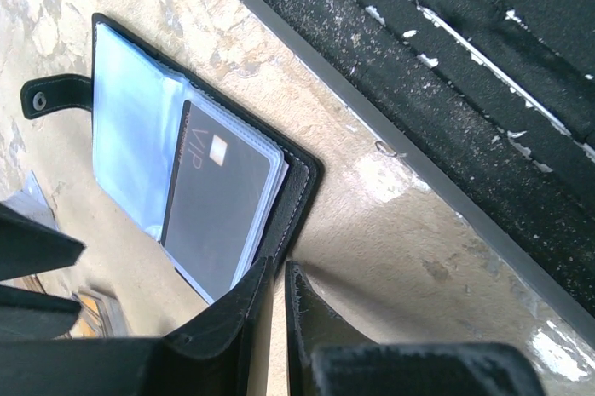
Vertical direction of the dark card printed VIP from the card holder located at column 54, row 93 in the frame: down
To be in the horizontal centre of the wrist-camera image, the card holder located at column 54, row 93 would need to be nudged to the right.
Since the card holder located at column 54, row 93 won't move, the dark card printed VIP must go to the left in the image to meet it.
